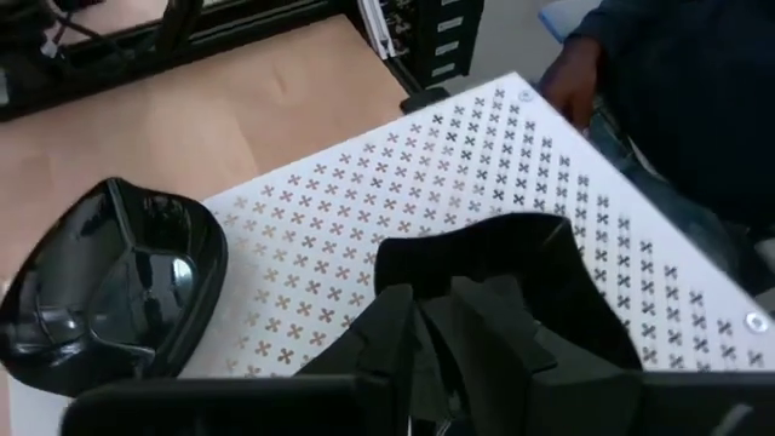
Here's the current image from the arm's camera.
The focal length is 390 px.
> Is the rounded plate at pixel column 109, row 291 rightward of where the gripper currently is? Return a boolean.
false
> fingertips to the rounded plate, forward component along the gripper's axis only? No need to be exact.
The fingertips would come level with the rounded plate after a forward move of 4 cm.
